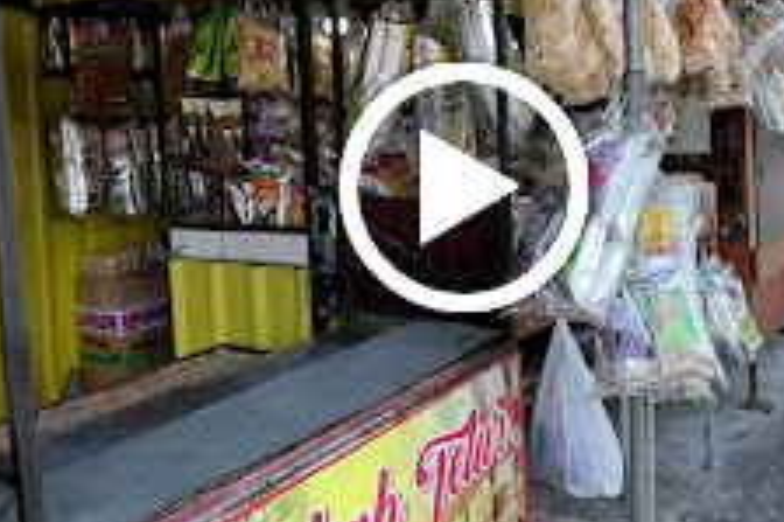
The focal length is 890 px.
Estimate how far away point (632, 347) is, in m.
3.072
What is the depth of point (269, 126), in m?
3.963
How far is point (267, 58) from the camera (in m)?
3.719
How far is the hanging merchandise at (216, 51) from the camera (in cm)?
387.3
